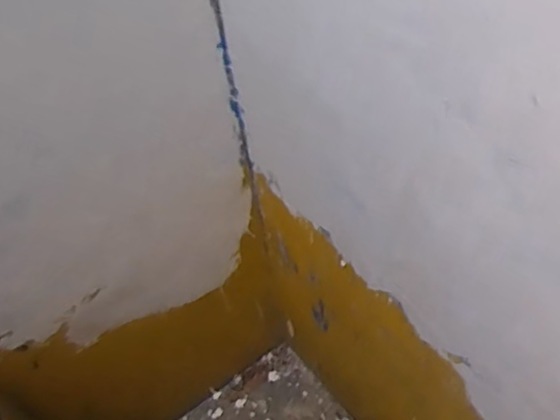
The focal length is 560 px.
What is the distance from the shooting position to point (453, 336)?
0.809 m

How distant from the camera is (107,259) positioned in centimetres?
113.9

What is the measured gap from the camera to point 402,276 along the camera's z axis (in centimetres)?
85.4

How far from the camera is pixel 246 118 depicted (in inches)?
43.54

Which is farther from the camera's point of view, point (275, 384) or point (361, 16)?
point (275, 384)

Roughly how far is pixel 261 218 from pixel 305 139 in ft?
1.169

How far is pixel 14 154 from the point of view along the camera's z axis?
3.106 ft

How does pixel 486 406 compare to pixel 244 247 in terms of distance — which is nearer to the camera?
pixel 486 406

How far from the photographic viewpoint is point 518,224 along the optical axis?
0.589 meters

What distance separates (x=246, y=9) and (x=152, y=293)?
0.648 metres

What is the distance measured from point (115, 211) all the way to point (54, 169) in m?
0.154

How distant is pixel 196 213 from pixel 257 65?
376 millimetres

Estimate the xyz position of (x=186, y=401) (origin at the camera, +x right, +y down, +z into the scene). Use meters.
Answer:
(-0.255, 0.540, 1.573)

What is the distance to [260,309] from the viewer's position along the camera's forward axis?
1.556m

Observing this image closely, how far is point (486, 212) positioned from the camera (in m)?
0.624

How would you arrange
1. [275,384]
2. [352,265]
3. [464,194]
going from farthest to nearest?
[275,384], [352,265], [464,194]

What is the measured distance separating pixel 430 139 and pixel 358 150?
0.171m

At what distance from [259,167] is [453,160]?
59.0 centimetres

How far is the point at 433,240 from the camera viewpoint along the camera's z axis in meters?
0.745

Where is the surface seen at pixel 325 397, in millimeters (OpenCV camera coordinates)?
(137, 543, 1568)

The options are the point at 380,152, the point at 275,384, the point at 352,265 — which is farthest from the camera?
the point at 275,384

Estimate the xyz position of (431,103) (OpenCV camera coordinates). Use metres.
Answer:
(0.172, -0.118, 0.621)

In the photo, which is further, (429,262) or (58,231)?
(58,231)
